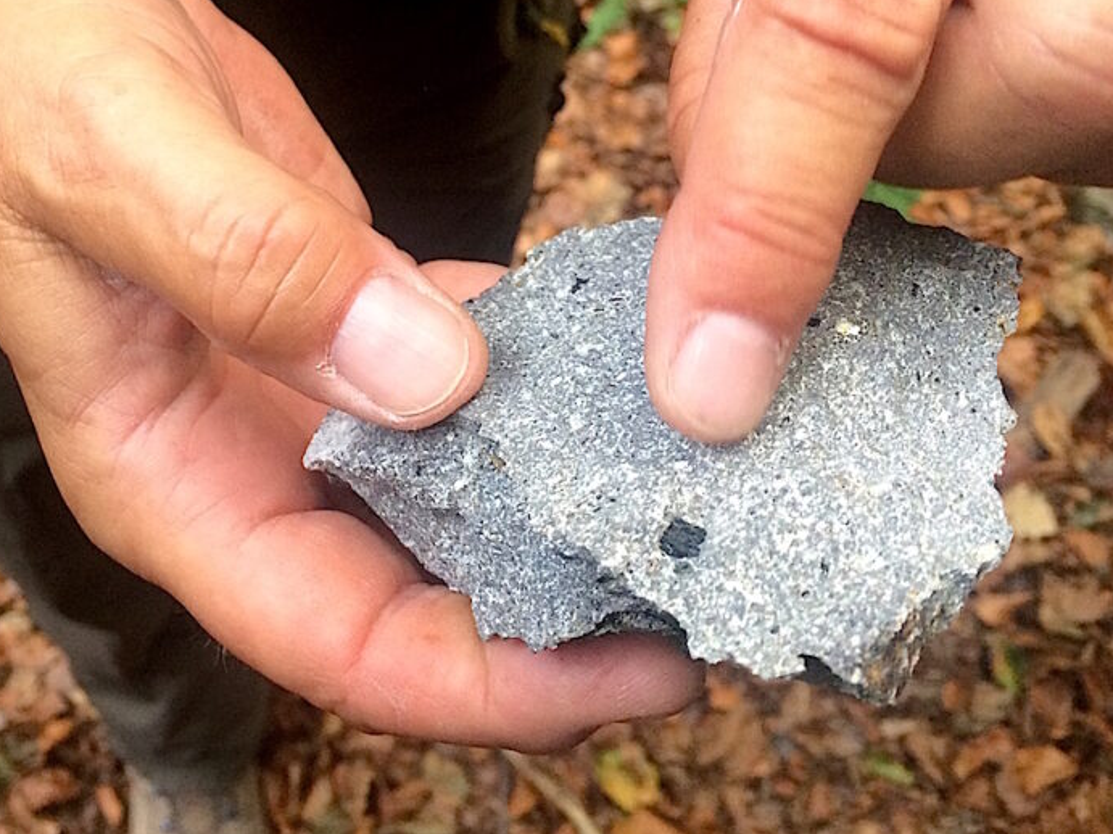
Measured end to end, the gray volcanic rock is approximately eleven centimetres.
